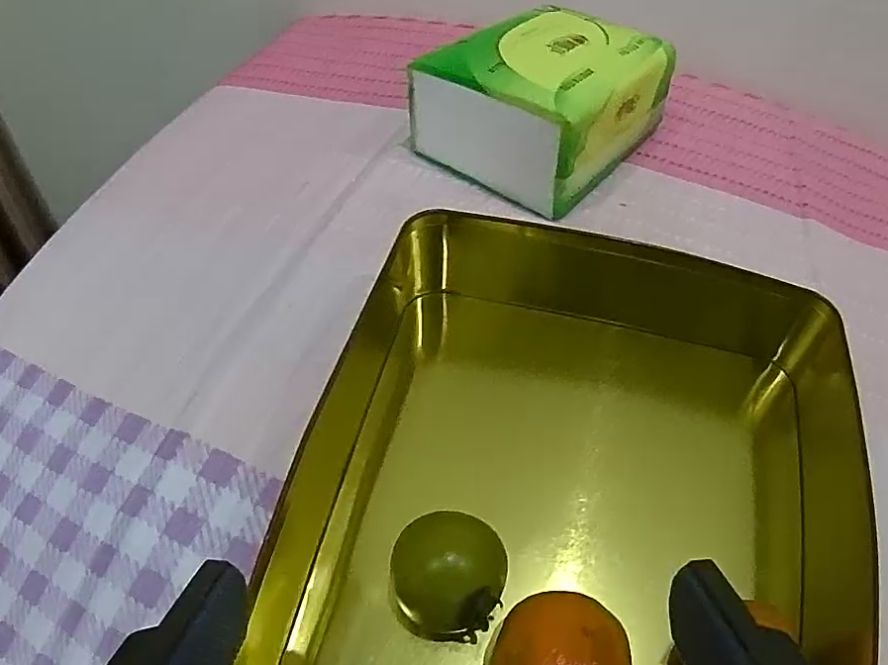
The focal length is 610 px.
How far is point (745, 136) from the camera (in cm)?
35.4
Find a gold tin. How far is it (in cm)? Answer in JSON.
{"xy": [820, 363], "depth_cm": 21.3}
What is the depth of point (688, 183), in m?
0.321
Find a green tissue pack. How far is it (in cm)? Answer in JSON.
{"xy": [543, 106], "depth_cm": 25.1}
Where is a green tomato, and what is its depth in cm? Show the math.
Pixel: (446, 572)
Edge pixels: (390, 573), (506, 579)
Span in the image = sqrt((506 - 390)^2 + (579 - 573)^2) = 116 px
Actual span ≈ 3.4 cm
Depth = focal length * actual span / span in the image = 610 * 3.4 / 116 = 17.9 cm
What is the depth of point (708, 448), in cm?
22.5
